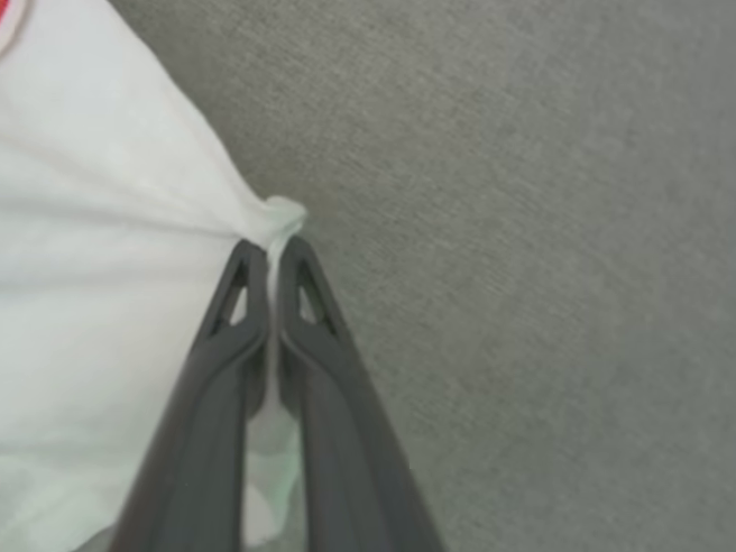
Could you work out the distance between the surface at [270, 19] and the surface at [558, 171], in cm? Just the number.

10.7

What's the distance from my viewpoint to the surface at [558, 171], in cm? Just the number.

19.5

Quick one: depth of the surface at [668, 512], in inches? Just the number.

8.4

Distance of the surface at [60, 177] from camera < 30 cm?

Yes.

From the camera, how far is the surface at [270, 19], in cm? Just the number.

16.0

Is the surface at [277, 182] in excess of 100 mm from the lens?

Yes.

